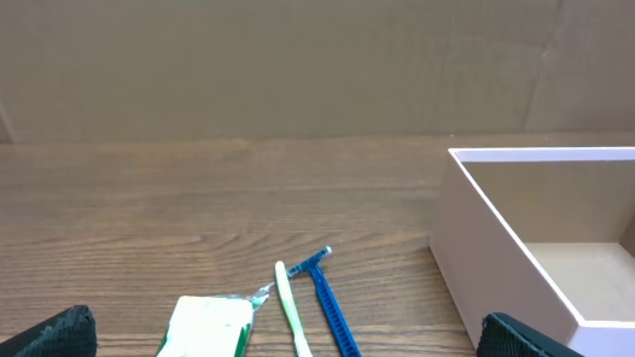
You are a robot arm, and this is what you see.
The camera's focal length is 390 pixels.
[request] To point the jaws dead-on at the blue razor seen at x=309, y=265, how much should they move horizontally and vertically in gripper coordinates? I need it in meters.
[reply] 0.017m right, then 0.143m down
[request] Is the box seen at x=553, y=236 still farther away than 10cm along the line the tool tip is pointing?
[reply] yes
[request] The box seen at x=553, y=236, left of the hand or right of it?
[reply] right
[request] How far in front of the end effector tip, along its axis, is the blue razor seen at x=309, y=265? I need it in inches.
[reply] 8.4in
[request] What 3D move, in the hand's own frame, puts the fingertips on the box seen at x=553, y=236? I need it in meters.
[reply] 0.254m right, then 0.135m down, then 0.247m forward
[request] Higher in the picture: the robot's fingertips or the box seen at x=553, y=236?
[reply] the box seen at x=553, y=236
